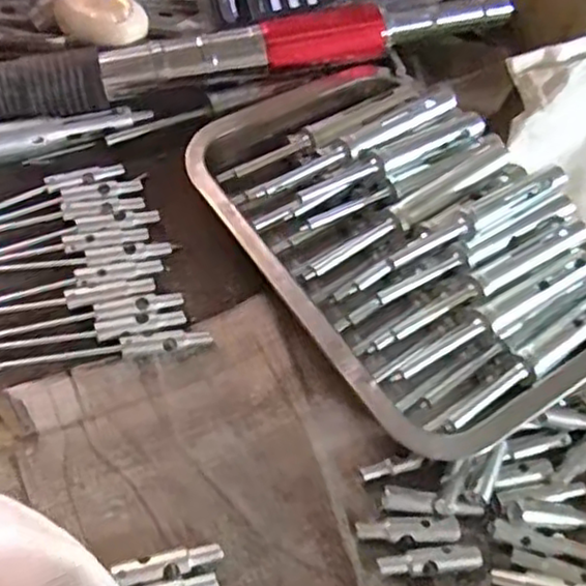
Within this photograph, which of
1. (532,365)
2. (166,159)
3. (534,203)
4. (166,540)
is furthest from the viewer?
(166,159)

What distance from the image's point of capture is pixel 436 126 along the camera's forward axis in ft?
1.475

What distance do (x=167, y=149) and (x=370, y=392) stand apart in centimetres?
22.7

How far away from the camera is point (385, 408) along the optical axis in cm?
37.4

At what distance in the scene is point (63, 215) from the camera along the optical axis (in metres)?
0.438

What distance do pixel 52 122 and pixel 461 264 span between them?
275mm

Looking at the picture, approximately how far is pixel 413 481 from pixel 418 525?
0.022 metres

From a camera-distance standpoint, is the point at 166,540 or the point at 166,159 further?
the point at 166,159

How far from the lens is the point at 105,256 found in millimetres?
423

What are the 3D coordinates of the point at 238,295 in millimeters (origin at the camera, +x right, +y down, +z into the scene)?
(-33, 1, 431)

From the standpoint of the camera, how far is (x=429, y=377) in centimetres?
41.0

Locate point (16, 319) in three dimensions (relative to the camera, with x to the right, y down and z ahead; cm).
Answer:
(-15.6, 1.5, 39.9)

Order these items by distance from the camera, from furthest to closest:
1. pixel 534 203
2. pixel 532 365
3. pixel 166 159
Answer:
pixel 166 159
pixel 534 203
pixel 532 365

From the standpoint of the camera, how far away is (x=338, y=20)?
1.630ft

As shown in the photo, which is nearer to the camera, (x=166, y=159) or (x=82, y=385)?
(x=82, y=385)

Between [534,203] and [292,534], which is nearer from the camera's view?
[292,534]

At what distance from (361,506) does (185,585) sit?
3.81 inches

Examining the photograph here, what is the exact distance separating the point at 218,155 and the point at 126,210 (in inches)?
3.17

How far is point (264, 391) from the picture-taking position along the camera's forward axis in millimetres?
396

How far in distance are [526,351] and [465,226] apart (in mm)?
76

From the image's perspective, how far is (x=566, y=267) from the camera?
0.420 meters

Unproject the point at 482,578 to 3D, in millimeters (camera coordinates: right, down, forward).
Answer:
(93, 140, 366)

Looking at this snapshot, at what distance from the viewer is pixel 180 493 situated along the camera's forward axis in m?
0.364
